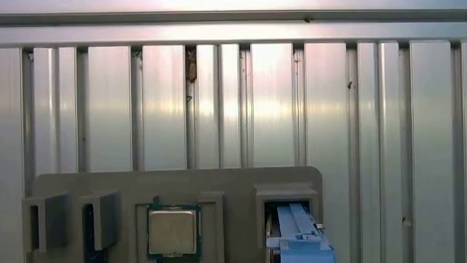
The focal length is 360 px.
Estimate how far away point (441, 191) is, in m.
0.27
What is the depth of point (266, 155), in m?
0.26
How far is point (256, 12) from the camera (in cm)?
26.4
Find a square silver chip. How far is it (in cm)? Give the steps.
Pixel: (172, 226)
Endpoints: (148, 231), (197, 231)
Size in the image = 197 − 148 = 49 px
Real size ≈ 3.3 cm
Distance from the camera = focal length × real size ÷ size in the image = 360 × 3.3 ÷ 49 = 24.2 cm
